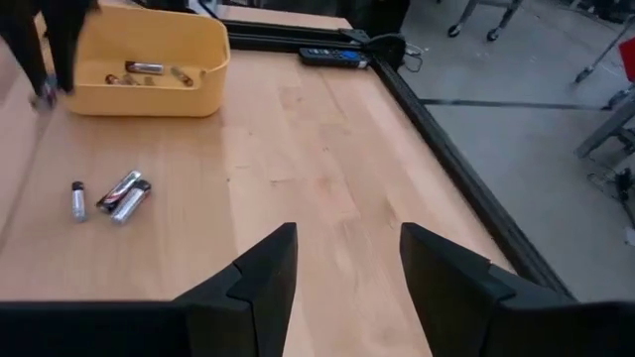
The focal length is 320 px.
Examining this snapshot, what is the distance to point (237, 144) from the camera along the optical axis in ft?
1.320

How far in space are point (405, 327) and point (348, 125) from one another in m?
0.291

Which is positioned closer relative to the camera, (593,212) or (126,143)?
(126,143)

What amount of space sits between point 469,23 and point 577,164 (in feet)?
7.813

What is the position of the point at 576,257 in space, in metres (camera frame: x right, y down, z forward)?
(1.308, 0.389, 1.601)

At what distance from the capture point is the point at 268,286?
0.068 meters

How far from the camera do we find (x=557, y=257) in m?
1.570

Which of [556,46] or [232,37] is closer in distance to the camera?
[232,37]

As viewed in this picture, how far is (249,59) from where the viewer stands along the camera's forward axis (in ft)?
1.799

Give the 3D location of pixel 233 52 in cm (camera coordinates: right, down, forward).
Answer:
(-14.8, -22.3, 55.2)

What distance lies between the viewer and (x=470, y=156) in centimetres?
199.1

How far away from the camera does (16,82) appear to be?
0.392m

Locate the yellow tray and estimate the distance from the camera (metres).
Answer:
(150, 73), 0.455 metres

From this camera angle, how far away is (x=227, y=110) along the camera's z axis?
0.442 m

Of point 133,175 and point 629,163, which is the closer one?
point 133,175

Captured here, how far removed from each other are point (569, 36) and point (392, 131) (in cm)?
543.4

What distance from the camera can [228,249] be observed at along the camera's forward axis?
1.002 ft

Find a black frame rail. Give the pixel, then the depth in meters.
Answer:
(446, 149), 0.465 meters

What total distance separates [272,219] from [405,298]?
15.5 centimetres
